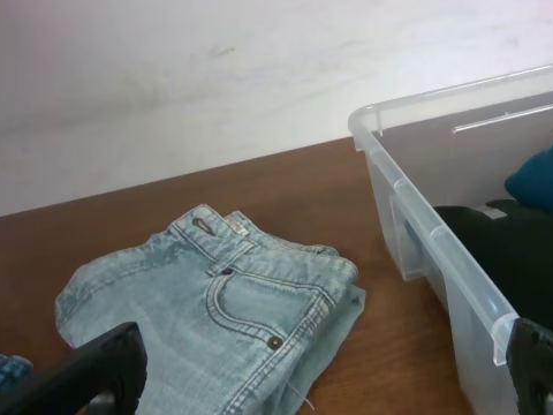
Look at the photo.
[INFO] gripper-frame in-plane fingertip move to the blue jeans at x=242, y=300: left by 70 mm and down by 126 mm
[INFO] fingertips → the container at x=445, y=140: 303 mm
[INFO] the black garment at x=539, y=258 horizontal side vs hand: right
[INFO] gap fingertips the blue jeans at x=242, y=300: 220 mm
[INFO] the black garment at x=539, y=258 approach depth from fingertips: 134 mm
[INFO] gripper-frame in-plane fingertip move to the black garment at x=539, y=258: right by 138 mm and down by 65 mm
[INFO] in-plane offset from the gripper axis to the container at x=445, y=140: right by 110 mm and down by 27 mm
